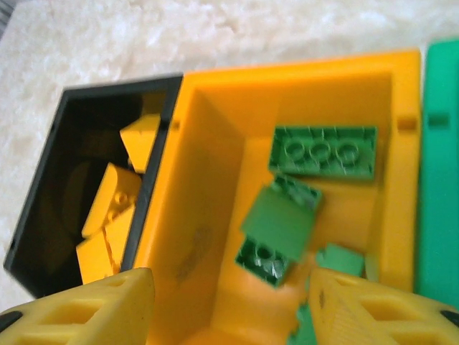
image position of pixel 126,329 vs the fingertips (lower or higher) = Lower.
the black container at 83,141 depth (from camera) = 0.237 m.
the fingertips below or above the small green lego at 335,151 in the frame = Below.
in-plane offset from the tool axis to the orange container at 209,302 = Left 0.014 m / down 0.090 m.
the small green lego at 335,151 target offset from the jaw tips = Right 0.065 m / up 0.010 m / forward 0.094 m.
